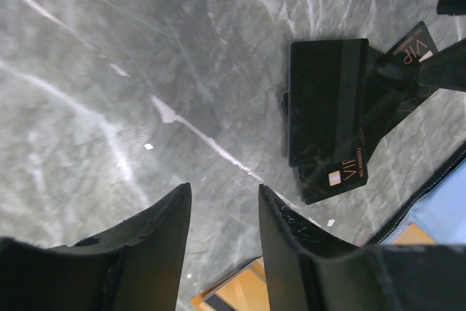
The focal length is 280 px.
Which horizontal direction in the frame leads the card holder at [400, 220] to the black card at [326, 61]?
Left
Up or down: where is the black card in the image relative to the card holder at [400, 220]?
Up
